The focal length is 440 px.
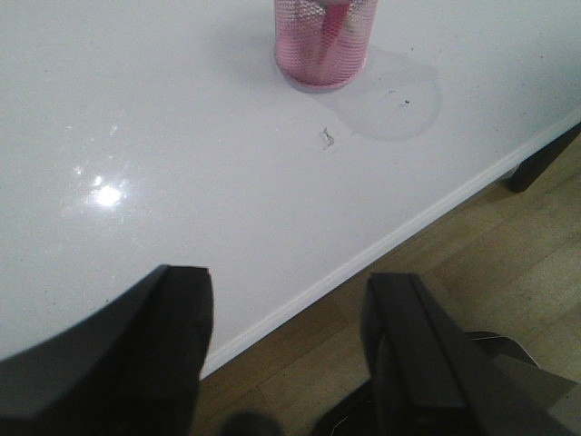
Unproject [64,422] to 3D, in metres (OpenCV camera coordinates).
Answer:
(-0.033, 0.033, 0.065)

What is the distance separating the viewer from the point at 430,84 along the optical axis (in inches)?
14.94

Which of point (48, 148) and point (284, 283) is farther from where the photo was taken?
point (48, 148)

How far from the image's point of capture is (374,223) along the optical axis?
32.9 centimetres

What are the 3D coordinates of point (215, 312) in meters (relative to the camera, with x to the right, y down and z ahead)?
(-0.052, 0.078, 0.304)

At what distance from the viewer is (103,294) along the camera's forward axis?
0.310m

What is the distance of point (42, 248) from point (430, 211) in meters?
0.286

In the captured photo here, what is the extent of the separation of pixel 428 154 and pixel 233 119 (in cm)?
16.0

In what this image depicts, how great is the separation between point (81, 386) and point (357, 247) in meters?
0.266

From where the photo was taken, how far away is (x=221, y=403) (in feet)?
3.211

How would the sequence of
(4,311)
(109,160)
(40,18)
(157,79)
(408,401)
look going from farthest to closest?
(40,18)
(157,79)
(109,160)
(4,311)
(408,401)

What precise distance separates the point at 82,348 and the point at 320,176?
0.278 metres

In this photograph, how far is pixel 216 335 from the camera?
29.8 centimetres

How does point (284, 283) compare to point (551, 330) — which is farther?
point (551, 330)

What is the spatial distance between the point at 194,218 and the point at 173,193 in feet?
0.090

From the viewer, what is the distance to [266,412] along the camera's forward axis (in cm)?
97.0

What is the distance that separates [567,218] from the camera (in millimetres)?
1109

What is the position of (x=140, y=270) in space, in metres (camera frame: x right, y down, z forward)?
(-0.107, 0.051, 0.318)

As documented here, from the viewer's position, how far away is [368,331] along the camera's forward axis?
0.347ft

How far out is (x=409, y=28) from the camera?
1.328 feet

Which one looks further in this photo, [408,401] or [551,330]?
[551,330]

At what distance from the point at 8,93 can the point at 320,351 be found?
2.731 ft

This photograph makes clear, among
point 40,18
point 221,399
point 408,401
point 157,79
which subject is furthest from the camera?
point 221,399
